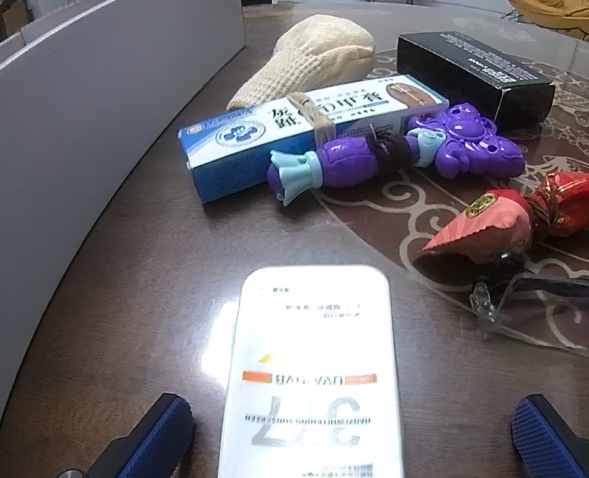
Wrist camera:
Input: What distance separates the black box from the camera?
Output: 19.5 cm
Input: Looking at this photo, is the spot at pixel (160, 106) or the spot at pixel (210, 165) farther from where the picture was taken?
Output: the spot at pixel (160, 106)
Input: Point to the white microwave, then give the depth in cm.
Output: The camera can't see the white microwave from here.
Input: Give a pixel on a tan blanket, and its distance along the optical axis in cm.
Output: I can't answer that: there isn't a tan blanket in the photo.
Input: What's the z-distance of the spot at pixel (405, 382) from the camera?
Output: 10.9 cm
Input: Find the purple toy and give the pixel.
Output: (396, 152)
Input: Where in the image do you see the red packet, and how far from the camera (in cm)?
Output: (527, 220), 11.8 cm
